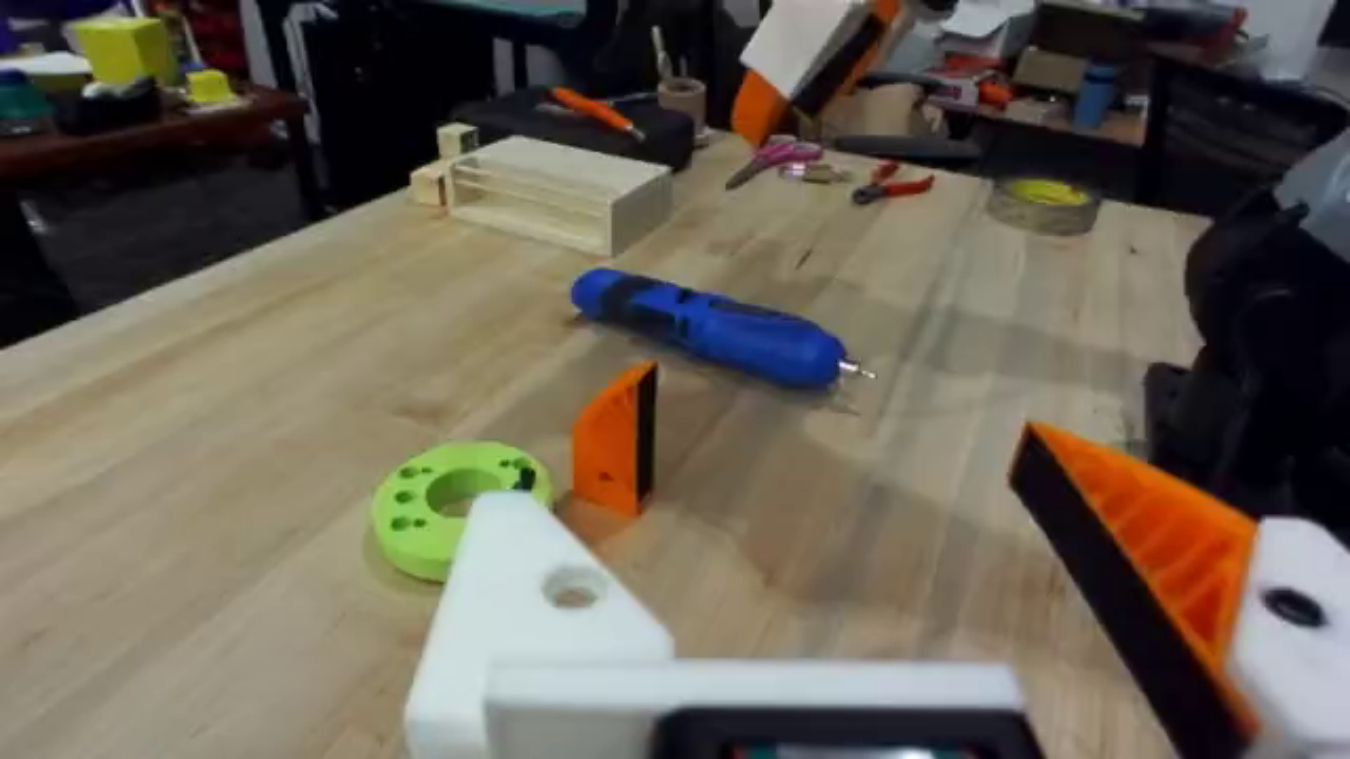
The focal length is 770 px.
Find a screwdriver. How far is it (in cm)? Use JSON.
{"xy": [751, 338], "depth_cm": 50.0}
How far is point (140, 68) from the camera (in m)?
1.366
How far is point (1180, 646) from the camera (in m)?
0.140
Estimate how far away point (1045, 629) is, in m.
0.357
